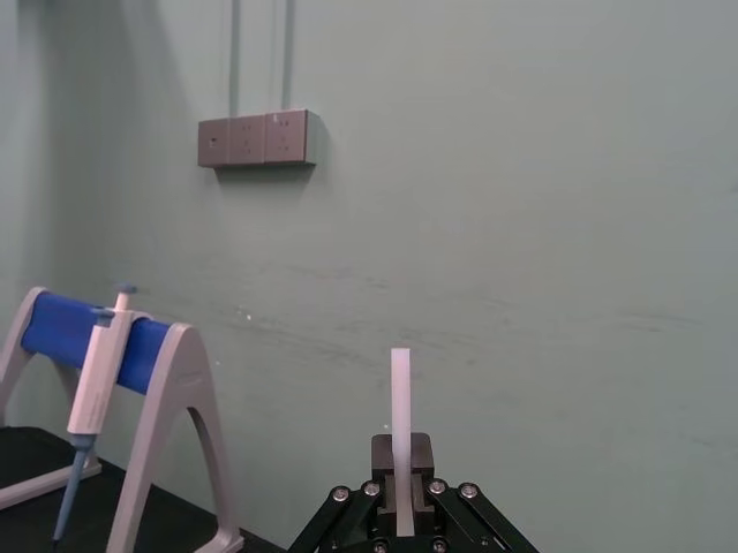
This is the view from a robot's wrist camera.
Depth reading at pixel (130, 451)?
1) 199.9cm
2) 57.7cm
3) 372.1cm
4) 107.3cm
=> 4) 107.3cm
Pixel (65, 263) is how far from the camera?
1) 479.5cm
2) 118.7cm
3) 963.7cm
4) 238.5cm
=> 2) 118.7cm
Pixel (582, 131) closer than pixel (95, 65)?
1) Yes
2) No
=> 1) Yes
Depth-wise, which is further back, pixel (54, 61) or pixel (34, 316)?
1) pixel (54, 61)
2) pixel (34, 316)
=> 1) pixel (54, 61)
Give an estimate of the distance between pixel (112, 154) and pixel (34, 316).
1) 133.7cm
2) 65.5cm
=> 2) 65.5cm
